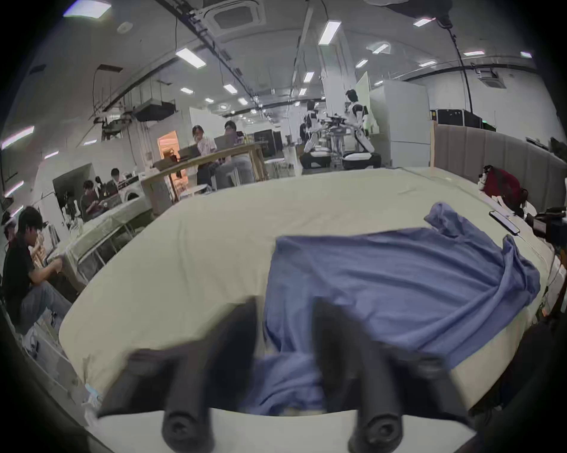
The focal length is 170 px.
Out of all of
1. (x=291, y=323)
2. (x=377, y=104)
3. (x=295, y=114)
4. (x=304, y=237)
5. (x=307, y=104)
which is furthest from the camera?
(x=295, y=114)

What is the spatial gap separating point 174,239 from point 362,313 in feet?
2.029

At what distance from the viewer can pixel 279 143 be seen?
7406mm

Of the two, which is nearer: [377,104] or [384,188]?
[384,188]

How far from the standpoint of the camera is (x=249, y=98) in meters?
6.629

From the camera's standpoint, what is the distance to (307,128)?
3307mm

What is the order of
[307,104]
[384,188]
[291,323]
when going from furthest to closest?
1. [307,104]
2. [384,188]
3. [291,323]

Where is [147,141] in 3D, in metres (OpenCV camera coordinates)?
(-5.824, -3.663, 5.135)

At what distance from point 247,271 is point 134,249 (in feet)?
1.909

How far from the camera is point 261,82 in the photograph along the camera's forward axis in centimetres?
620.1

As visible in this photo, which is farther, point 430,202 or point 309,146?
point 309,146

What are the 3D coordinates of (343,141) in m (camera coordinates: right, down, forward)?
(1.309, -1.870, 3.283)

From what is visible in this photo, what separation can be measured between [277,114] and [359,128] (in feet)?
20.497

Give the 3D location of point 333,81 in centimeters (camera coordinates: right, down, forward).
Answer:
(163.1, -478.7, 411.2)

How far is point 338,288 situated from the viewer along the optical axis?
0.261m

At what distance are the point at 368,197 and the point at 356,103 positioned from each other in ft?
8.954

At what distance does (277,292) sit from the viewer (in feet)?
0.918

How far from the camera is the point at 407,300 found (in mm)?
203

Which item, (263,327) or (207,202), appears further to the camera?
(207,202)

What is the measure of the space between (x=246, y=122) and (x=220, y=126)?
133.7 centimetres

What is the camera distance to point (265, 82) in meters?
6.223

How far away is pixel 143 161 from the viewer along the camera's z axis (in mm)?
5063

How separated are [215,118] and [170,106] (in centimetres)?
258.5
